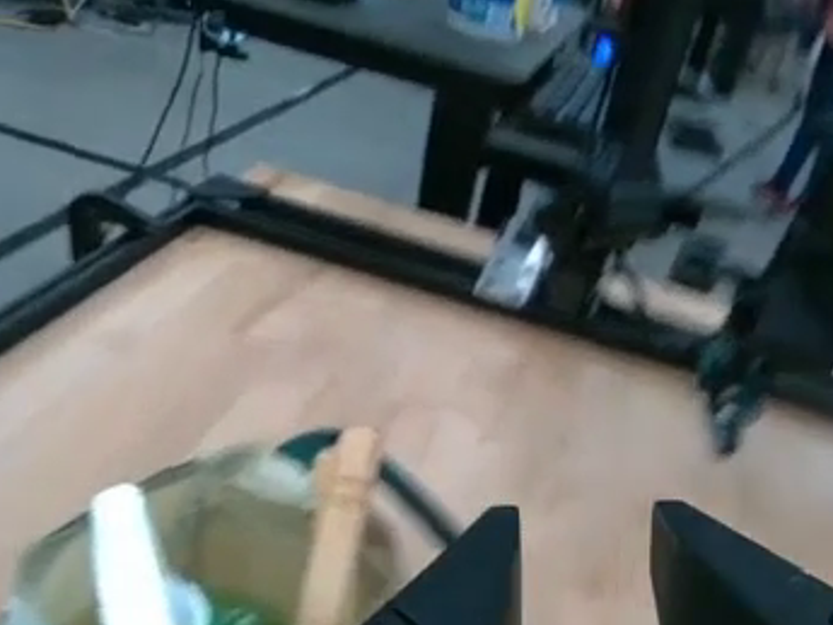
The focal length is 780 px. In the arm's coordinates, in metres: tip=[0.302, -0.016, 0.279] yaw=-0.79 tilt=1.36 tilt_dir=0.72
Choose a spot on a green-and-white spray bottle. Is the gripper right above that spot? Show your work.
Green-and-white spray bottle: pixel (138, 592)
Going straight down, the gripper lands: below the picture
Offset right in the picture: about -0.082 m
Offset up in the picture: about 0.054 m
Picture right, in the arm's axes = (cos(yaw), sin(yaw)) = (cos(-0.79), sin(-0.79)) = (0.704, -0.710)
Picture up, in the arm's axes = (-sin(yaw), cos(yaw)) = (0.710, 0.704)
Move = offset right * picture right + offset up * picture up = -0.082 * (0.704, -0.710) + 0.054 * (0.710, 0.704) = (-0.019, 0.096) m
Goal = tip + move = (0.302, -0.016) + (-0.019, 0.096) = (0.283, 0.080) m
Distance to move = sqrt((-0.019)^2 + 0.096^2) = 0.098 m
Lined up (within 0.02 m)? 0.098 >= 0.02, so no
